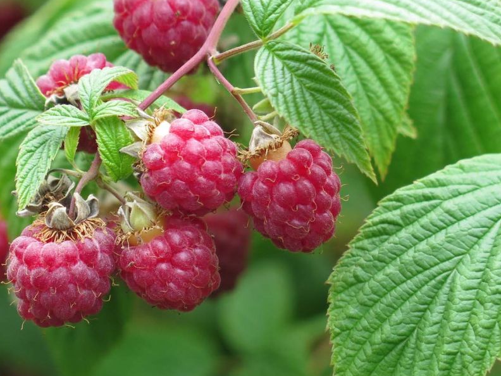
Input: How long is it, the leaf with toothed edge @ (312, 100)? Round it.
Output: 3 cm.
